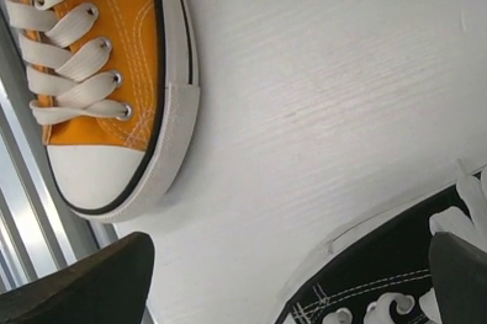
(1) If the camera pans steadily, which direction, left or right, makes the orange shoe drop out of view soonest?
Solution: Right
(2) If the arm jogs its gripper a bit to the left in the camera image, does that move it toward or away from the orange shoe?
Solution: Toward
